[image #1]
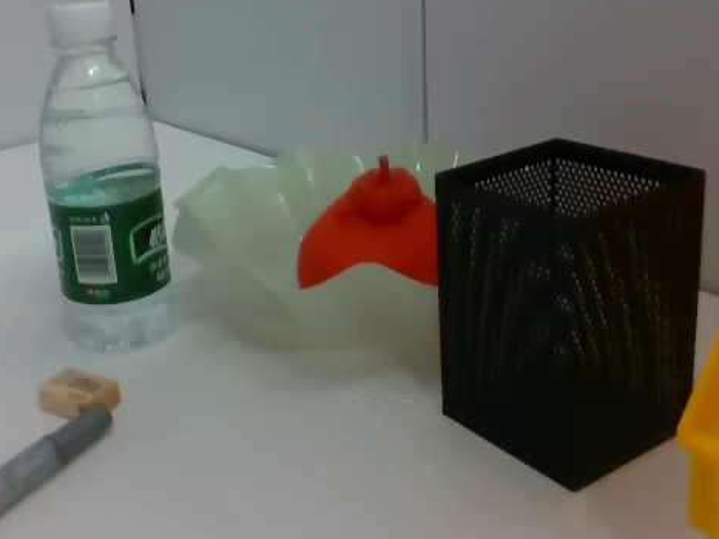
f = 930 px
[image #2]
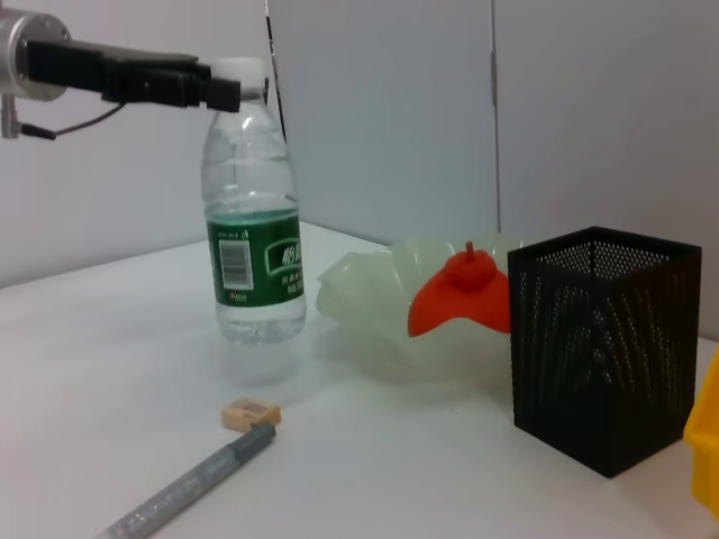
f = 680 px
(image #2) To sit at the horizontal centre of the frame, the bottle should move right.
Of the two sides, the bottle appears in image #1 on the left.
